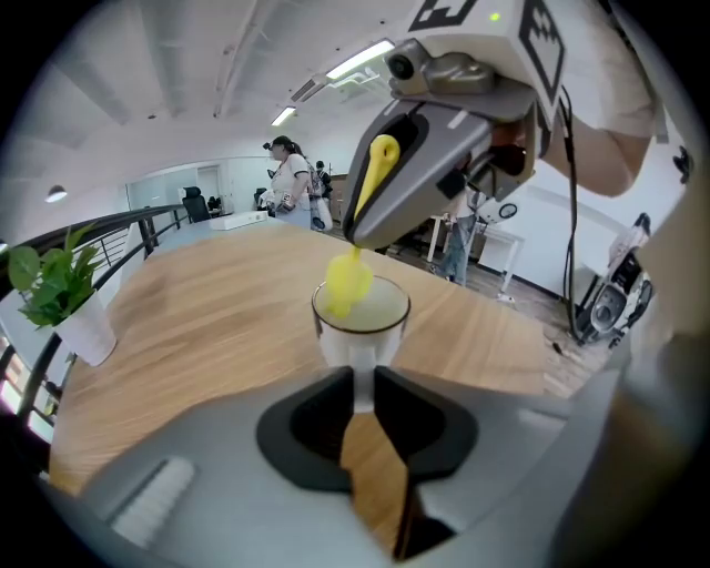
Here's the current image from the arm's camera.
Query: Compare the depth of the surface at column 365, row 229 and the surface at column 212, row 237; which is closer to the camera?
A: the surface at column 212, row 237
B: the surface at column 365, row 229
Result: B: the surface at column 365, row 229
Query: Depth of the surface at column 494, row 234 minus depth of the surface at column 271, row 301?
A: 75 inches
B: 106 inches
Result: A: 75 inches
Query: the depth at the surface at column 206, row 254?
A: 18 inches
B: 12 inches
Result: A: 18 inches
